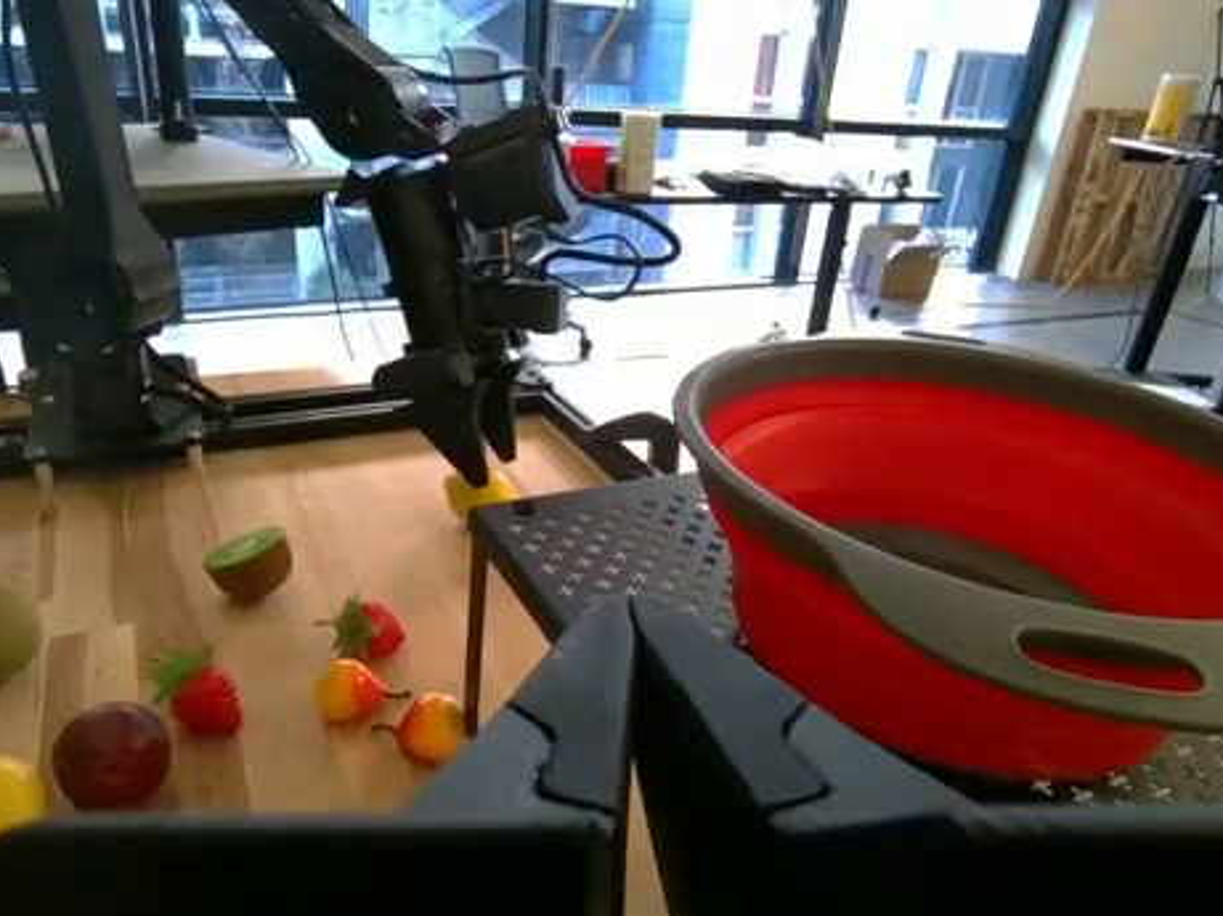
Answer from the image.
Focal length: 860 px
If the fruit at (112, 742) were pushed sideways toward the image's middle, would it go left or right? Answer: Right.
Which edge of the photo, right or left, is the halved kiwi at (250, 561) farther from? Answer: Right.
